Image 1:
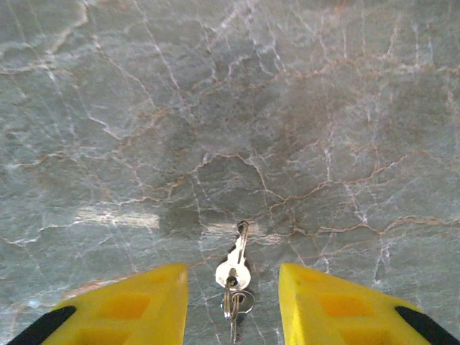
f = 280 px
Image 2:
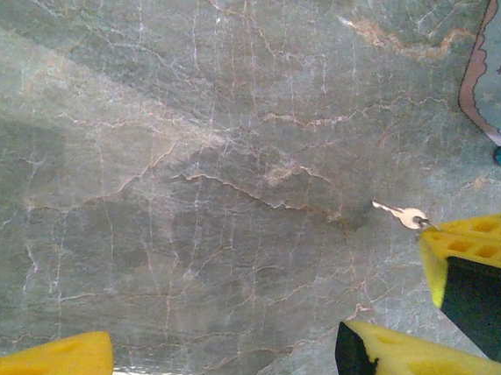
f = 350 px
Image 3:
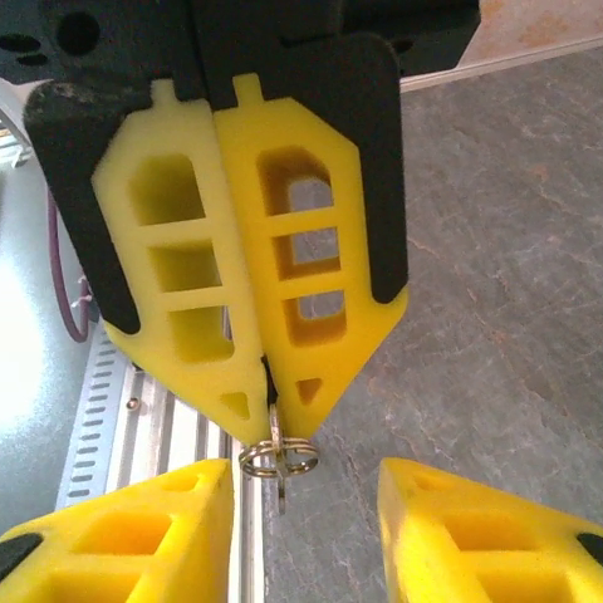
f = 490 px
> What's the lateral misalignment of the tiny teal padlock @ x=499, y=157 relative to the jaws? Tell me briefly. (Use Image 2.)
8.6 in right.
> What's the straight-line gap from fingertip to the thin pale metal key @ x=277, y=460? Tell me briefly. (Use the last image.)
About 0.4 in from the thin pale metal key @ x=277, y=460.
